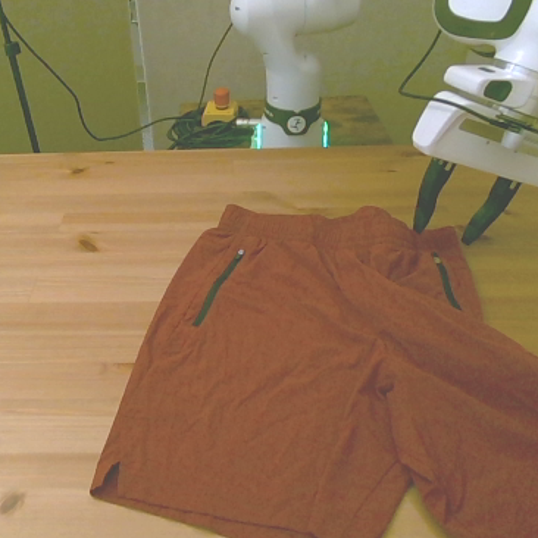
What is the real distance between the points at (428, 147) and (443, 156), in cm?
2.7
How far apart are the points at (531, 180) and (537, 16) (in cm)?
20.1
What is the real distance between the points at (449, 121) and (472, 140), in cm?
4.8
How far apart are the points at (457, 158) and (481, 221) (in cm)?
11.6
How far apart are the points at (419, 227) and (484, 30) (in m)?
0.24
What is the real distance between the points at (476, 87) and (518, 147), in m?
0.12
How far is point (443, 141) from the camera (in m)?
0.66
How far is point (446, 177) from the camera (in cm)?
68.8
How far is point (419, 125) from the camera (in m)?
0.67
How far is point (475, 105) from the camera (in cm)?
63.6
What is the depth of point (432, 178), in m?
0.69
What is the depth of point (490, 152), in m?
0.68
